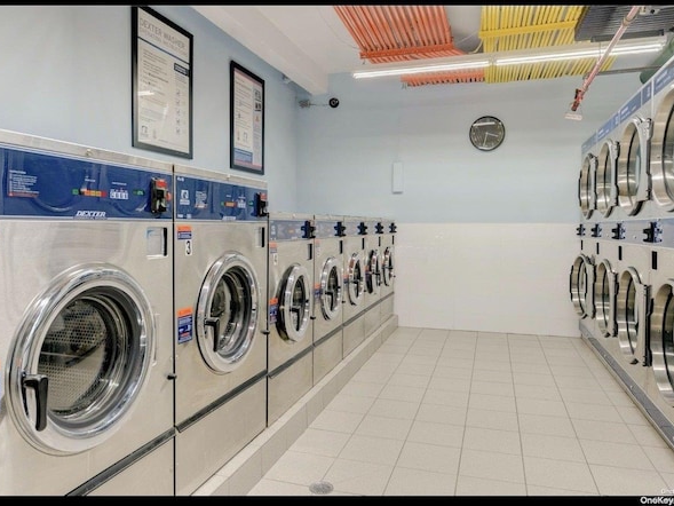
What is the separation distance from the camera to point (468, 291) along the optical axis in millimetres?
6707

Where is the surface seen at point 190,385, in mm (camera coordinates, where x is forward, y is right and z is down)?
(2209, -694, 625)

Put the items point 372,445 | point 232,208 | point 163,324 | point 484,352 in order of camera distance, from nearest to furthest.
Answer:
point 163,324 → point 232,208 → point 372,445 → point 484,352

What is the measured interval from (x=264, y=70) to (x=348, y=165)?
6.09 ft

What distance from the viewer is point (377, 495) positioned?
8.39 feet

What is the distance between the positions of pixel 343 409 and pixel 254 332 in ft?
4.45

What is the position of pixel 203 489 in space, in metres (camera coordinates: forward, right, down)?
(2.26, -0.65, 1.14)

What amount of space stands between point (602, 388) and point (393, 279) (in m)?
3.17

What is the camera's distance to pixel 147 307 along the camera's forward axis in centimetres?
190

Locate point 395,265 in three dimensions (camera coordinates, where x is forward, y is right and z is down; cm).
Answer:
(697, 87, 18)

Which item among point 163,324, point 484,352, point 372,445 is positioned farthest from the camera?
point 484,352

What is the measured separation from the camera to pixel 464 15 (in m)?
4.89

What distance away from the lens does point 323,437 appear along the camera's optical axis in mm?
3230

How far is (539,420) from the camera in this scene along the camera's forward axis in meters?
3.56

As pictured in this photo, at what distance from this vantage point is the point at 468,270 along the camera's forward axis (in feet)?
22.0

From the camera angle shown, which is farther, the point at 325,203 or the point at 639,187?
the point at 325,203

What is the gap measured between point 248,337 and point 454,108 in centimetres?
511

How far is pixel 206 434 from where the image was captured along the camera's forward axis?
2328 millimetres

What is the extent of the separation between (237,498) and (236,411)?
1.42 ft

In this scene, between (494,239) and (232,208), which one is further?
(494,239)

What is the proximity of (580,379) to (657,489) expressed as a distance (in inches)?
77.4

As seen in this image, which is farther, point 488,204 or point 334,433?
point 488,204

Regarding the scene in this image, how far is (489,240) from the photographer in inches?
260
